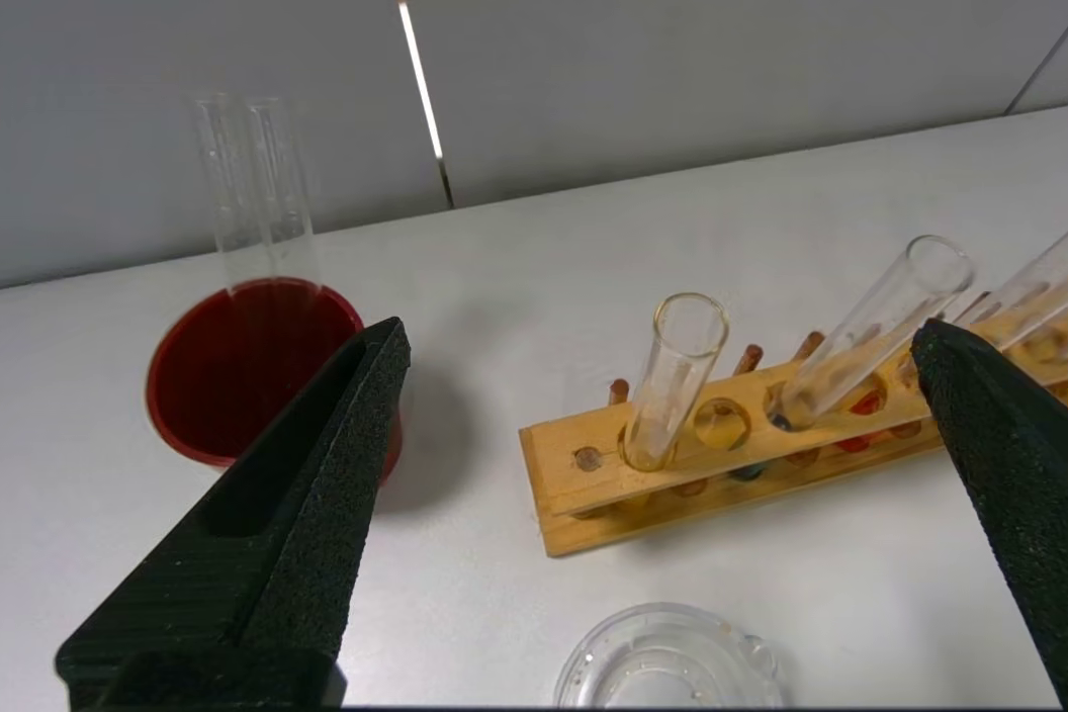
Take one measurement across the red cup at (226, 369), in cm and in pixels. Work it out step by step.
True size ≈ 7.9 cm
Opposite edges: (161, 437), (309, 283)
Size in pixels = sqrt((309 - 161)^2 + (437 - 283)^2) = 214 px
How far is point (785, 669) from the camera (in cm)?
29.5
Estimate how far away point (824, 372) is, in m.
0.221
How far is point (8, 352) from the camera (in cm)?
35.2
